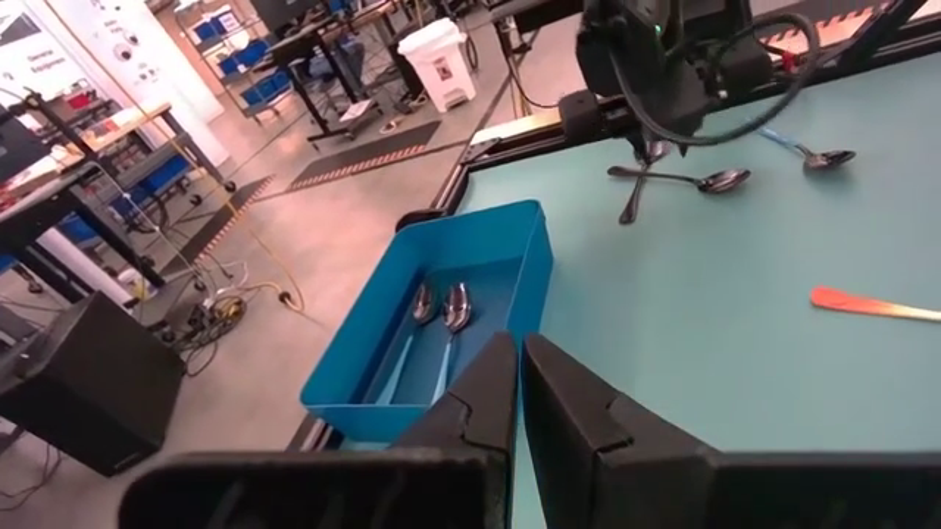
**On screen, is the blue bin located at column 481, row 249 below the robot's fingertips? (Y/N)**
N.

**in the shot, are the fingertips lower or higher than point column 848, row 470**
Higher.

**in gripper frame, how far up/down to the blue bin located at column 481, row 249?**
Down by 11.2 cm.

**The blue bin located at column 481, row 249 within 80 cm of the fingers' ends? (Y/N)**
Y.

